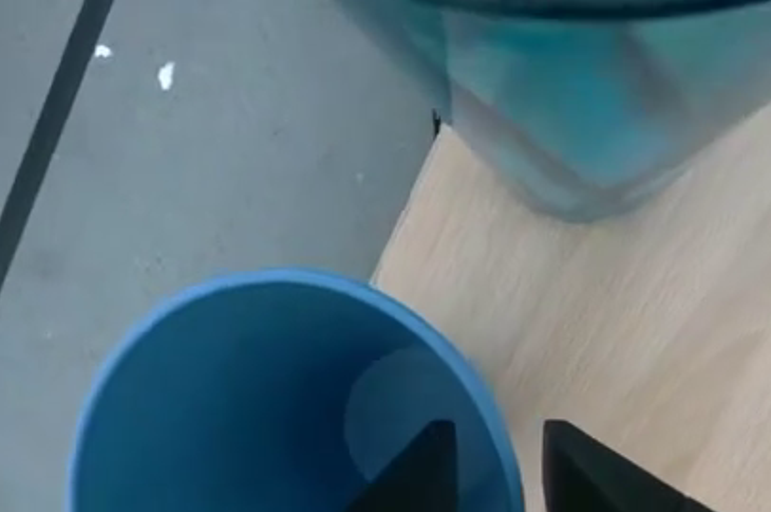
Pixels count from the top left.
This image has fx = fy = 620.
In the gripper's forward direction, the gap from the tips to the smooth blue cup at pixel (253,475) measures 4 centimetres.
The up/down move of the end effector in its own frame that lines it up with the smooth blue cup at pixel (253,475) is 3 centimetres down.
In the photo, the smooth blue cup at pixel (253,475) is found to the left of the gripper.
